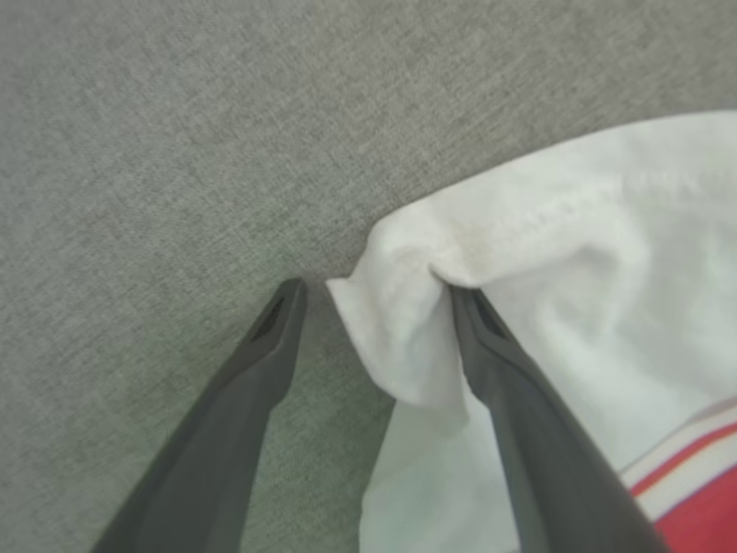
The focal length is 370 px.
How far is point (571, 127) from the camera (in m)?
0.09
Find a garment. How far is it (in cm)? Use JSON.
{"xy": [646, 243], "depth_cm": 8.6}
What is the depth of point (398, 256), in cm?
9.0
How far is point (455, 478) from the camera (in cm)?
9.5
